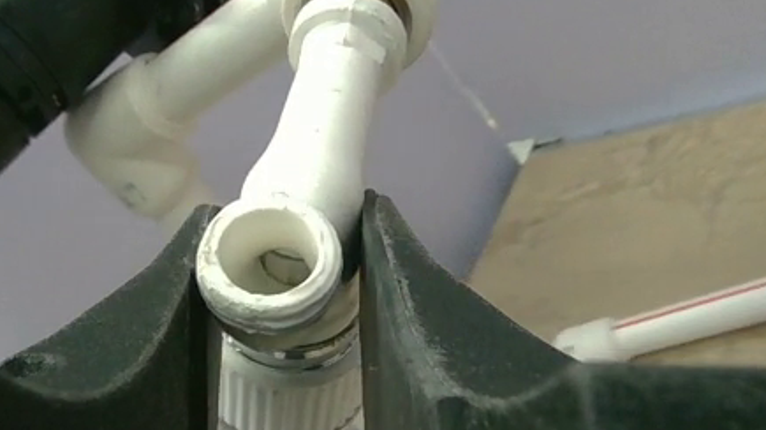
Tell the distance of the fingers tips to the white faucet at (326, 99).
1.0 inches

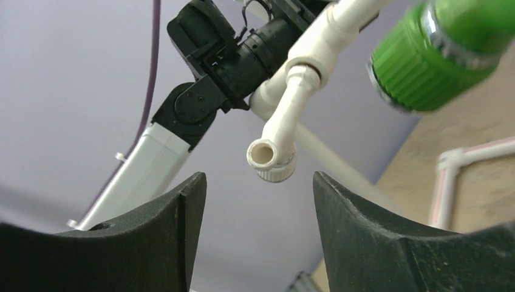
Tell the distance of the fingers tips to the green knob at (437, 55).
3.9 inches

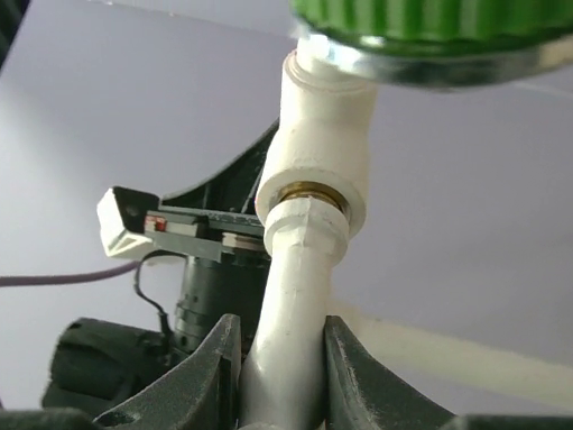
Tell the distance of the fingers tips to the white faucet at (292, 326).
0.9 inches

